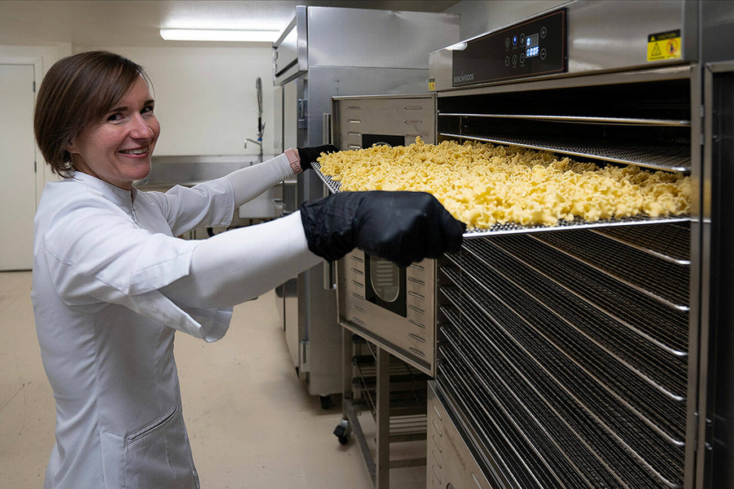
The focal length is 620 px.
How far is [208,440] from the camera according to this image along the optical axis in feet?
9.93

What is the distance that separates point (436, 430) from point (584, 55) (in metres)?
1.16

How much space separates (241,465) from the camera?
281 centimetres

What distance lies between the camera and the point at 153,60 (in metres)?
6.47

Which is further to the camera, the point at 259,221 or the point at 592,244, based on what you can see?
the point at 259,221

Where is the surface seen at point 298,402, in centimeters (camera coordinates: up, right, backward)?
(-87, -38, -345)

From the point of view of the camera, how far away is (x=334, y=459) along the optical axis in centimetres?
287

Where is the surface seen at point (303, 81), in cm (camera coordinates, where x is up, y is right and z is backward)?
(81, -32, -311)

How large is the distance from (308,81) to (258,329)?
2219 mm

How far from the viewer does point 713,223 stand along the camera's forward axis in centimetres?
82

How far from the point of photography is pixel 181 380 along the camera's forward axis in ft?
12.2

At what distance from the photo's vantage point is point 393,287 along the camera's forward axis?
6.70 feet

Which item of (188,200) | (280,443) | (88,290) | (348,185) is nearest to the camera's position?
(88,290)

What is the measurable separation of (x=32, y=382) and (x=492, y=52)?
11.4 ft

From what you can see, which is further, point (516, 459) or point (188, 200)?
point (188, 200)

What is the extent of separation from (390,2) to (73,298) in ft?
12.5

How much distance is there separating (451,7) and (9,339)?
3950mm

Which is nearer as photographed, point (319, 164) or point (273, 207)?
point (319, 164)

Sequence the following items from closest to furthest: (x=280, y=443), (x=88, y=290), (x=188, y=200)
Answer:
(x=88, y=290)
(x=188, y=200)
(x=280, y=443)

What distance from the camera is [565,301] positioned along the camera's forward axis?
57.2 inches

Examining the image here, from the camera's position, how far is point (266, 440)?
9.94 ft

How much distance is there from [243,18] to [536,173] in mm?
4236

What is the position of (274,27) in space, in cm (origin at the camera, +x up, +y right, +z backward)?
(185, -79, -532)
